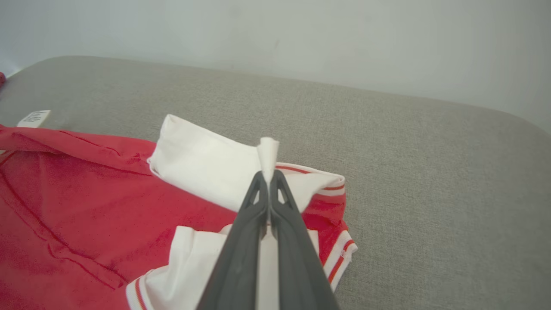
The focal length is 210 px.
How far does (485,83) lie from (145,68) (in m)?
0.650

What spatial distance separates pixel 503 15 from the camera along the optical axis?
1.009 feet

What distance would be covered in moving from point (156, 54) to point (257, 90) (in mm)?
419

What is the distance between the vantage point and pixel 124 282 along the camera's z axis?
16.0 cm

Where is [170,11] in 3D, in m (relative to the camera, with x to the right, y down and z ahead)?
(-0.239, -0.362, 0.466)

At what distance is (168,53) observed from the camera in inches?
21.58

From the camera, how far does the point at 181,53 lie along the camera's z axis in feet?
1.767

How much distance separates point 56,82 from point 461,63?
751mm

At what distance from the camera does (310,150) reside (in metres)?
0.248

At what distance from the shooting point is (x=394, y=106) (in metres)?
0.310

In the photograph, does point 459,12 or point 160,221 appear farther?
point 459,12

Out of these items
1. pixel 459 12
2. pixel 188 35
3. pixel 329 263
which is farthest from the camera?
pixel 188 35

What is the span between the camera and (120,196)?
0.678 ft

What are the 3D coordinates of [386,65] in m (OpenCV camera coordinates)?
(0.225, -0.213, 0.421)

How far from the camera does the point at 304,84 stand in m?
0.347

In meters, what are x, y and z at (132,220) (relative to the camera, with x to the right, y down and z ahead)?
(-0.133, 0.046, 0.192)

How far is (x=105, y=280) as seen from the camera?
161mm

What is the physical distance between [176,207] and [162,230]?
0.025 meters

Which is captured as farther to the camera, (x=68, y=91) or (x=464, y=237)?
(x=68, y=91)

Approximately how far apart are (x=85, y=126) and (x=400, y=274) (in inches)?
15.96

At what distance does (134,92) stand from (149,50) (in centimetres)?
32.8

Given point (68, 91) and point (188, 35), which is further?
point (188, 35)

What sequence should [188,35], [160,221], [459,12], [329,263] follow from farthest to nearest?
[188,35] → [459,12] → [160,221] → [329,263]
